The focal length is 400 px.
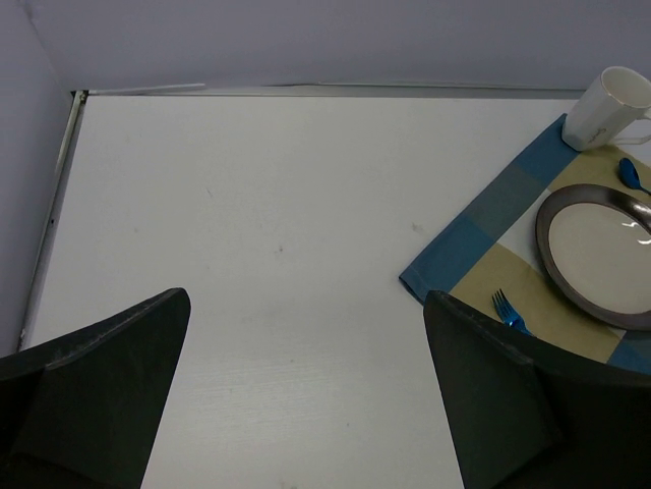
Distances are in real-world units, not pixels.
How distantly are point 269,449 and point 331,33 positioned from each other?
578mm

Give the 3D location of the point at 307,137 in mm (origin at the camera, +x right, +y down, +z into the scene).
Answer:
(-21, -177, 621)

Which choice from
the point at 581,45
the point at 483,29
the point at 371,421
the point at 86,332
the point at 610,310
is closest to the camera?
the point at 86,332

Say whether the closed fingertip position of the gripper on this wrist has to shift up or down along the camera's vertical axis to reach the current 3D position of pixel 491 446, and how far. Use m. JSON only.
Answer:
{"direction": "down", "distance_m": 0.028}

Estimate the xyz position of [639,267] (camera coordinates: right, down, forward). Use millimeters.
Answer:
(445, 23, 549)

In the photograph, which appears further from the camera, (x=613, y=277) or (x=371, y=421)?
(x=613, y=277)

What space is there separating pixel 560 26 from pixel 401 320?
1.779 ft

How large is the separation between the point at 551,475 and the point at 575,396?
2.1 centimetres

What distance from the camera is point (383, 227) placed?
1.820 feet

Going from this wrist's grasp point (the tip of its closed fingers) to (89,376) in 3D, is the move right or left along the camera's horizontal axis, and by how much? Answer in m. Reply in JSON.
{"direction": "left", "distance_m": 0.045}

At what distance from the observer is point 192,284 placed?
49.3 centimetres

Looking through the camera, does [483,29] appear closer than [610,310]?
No

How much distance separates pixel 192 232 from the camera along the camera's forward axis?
52.7cm

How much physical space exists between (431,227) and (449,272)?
0.071 metres

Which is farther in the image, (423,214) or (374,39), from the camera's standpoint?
(374,39)

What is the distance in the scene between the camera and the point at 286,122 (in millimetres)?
631

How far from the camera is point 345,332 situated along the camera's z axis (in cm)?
48.2

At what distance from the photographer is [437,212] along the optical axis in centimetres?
57.4

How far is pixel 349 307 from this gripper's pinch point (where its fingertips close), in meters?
0.354

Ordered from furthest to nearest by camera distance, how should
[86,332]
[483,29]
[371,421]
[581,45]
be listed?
[581,45] → [483,29] → [371,421] → [86,332]

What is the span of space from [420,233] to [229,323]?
0.283 m

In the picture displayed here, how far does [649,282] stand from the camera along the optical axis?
53.9 centimetres

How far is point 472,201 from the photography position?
0.584 metres

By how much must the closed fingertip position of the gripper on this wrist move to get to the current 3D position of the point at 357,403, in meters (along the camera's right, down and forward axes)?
(0.046, 0.155, 0.296)

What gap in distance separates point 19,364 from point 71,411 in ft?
0.045

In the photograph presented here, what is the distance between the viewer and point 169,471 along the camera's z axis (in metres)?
0.400

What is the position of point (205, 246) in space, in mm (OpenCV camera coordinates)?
(-151, -6, 520)
